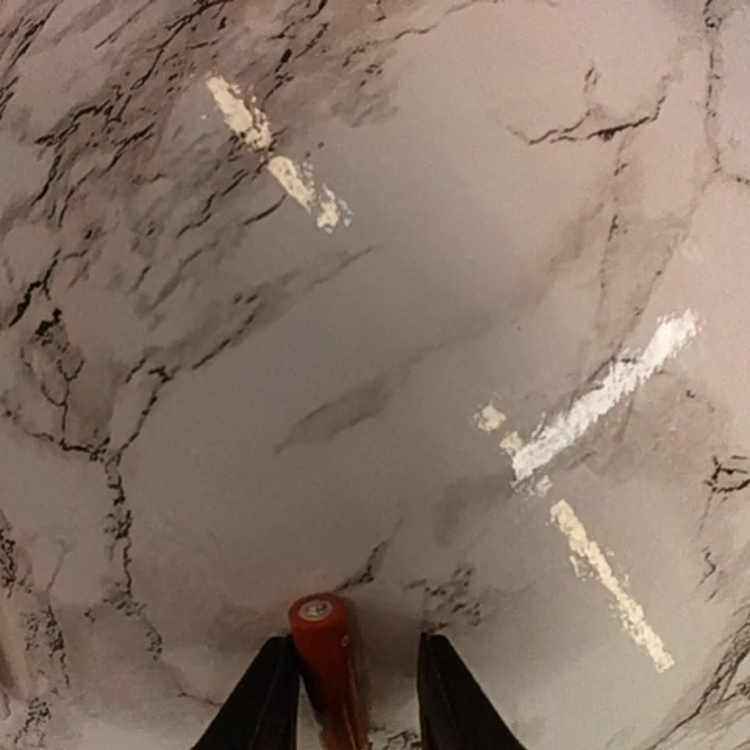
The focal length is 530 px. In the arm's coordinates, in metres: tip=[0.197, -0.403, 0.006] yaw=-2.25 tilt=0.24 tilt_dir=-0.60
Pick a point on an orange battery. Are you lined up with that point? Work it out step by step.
Orange battery: at (319, 617)
Spot straight below the gripper: (357, 660)
Gap right in the picture ~ -0.007 m
Gap up in the picture ~ 0.012 m
Picture right, in the arm's axes = (cos(yaw), sin(yaw)) = (cos(-2.25), sin(-2.25)) = (-0.628, -0.778)
Picture up, in the arm's axes = (-sin(yaw), cos(yaw)) = (0.778, -0.628)
Move = gap right * picture right + gap up * picture up = -0.007 * (-0.628, -0.778) + 0.012 * (0.778, -0.628) = (0.014, -0.002) m
New position = tip + move = (0.197, -0.403) + (0.014, -0.002) = (0.211, -0.405) m
Length of the move = sqrt(0.014**2 + (-0.002)**2) = 0.014 m
Lined up (within 0.02 m)? 0.014 < 0.02, so yes
